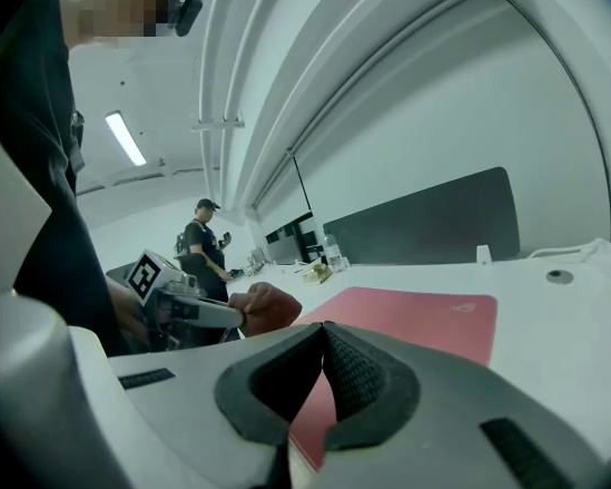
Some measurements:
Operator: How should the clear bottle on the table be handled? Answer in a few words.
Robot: Keep it upright and grip gently
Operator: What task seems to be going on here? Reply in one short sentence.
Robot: Someone seems to be using hand-held grippers to handle things at a white table.
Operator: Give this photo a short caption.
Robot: Gripper's view over a white table
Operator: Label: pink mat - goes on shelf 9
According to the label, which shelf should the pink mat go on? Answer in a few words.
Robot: Shelf 9
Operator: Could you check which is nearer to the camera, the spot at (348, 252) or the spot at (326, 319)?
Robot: the spot at (326, 319)
